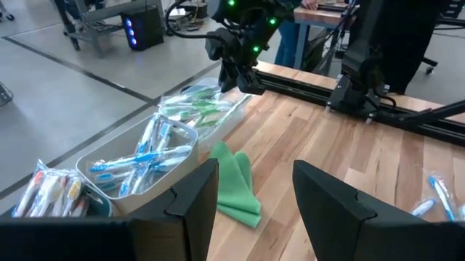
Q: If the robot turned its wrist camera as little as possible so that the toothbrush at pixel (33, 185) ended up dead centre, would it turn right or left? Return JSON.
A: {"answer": "left"}
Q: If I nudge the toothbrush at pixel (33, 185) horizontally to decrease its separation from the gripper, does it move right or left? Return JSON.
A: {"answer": "right"}
